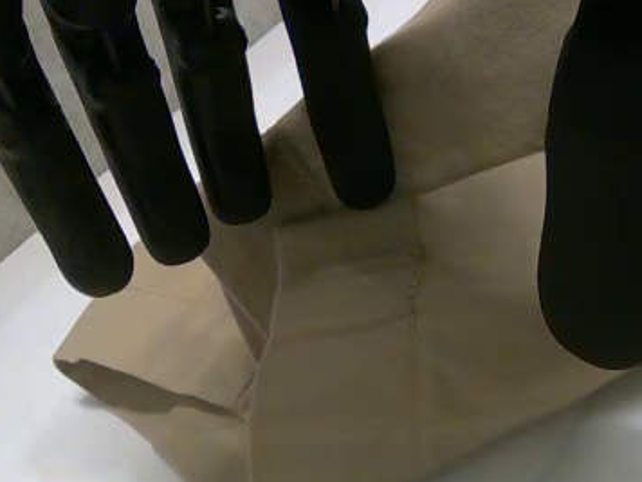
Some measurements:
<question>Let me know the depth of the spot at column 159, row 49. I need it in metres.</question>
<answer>Depth: 0.663 metres.</answer>
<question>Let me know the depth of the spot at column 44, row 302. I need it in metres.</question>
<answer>Depth: 0.404 metres.</answer>
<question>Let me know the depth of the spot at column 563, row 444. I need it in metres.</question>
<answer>Depth: 0.138 metres.</answer>
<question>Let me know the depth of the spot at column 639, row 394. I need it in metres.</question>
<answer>Depth: 0.139 metres.</answer>
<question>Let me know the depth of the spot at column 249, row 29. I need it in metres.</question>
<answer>Depth: 0.723 metres.</answer>
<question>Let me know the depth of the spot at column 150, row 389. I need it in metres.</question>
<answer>Depth: 0.240 metres.</answer>
